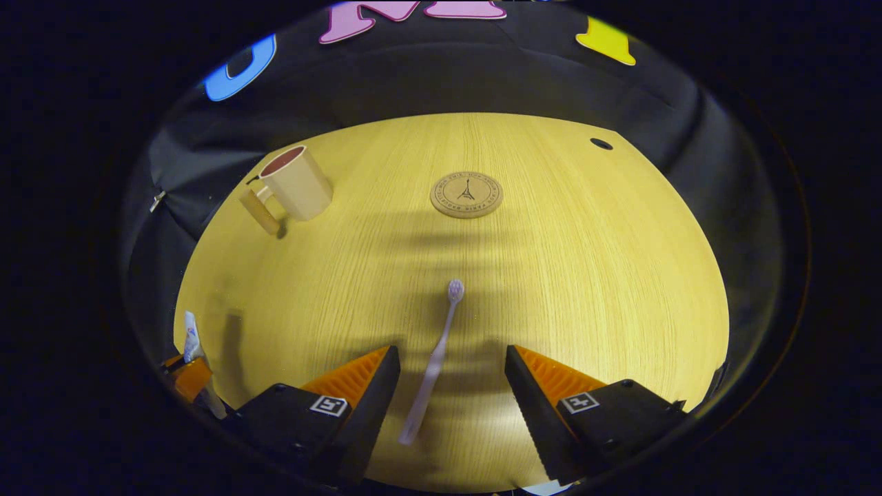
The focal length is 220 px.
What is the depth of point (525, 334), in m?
0.17
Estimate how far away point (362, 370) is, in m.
0.11
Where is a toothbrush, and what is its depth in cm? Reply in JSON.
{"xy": [455, 288], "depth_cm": 19.8}
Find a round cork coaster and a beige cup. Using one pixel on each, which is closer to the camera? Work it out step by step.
Round cork coaster: pixel (466, 191), depth ≈ 26.7 cm
Beige cup: pixel (292, 176), depth ≈ 21.0 cm
Comparison: 21.0 < 26.7
Closer: beige cup
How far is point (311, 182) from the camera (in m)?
0.24
